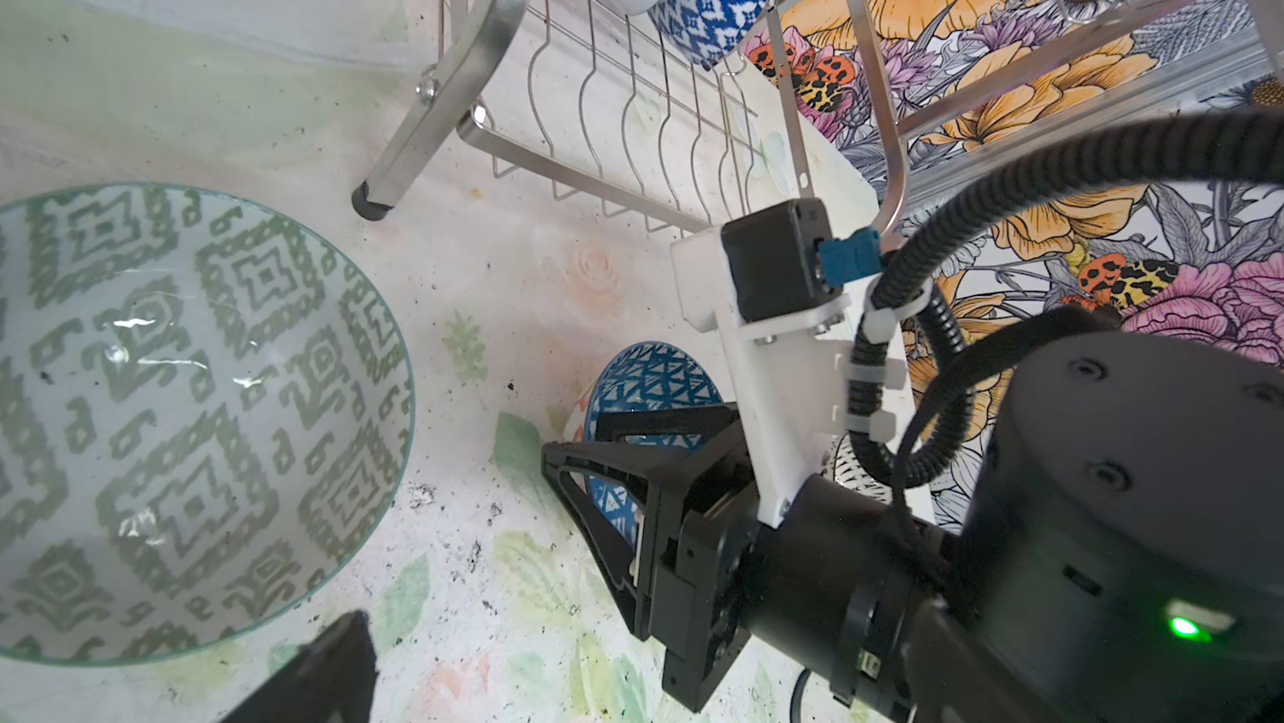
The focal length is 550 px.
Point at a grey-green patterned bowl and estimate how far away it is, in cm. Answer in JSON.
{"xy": [154, 401], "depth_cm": 17.8}
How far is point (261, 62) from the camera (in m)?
0.236
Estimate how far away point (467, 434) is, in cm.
26.3
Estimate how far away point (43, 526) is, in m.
0.149
